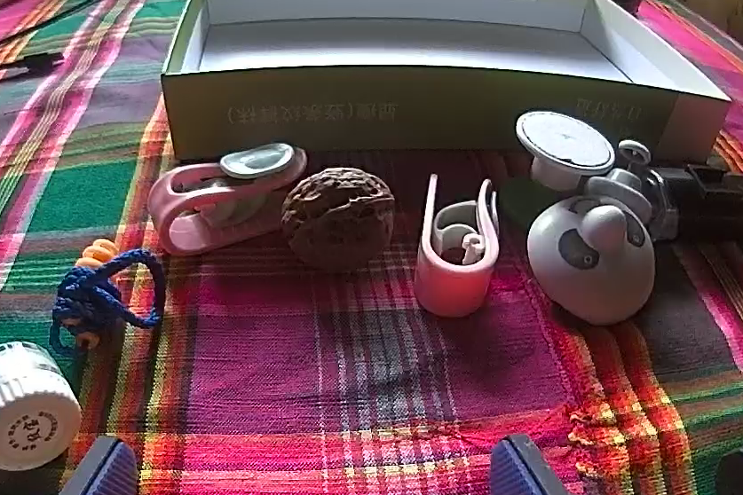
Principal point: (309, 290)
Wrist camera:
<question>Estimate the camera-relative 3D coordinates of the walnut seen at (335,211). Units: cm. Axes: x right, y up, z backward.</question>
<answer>(0.6, 2.3, -14.3)</answer>
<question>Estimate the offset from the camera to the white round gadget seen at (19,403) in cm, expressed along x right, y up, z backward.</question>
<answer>(-6.3, -2.2, -10.4)</answer>
